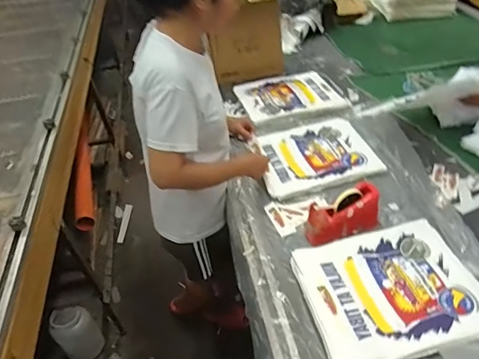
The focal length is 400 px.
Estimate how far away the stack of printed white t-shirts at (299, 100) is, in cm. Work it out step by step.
Edge pixels: (232, 89), (350, 105)
Actual size ≈ 47.9 cm
Size in the image = sqrt((350 - 232)^2 + (105 - 89)^2) = 119 px
Depth = focal length * actual size / size in the image = 400 * 47.9 / 119 = 161.0 cm
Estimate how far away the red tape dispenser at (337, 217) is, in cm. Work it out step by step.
Edge pixels: (305, 225), (378, 203)
Actual size ≈ 20.0 cm
Size in the image = sqrt((378 - 305)^2 + (225 - 203)^2) = 76 px
Depth = focal length * actual size / size in the image = 400 * 20.0 / 76 = 105.3 cm
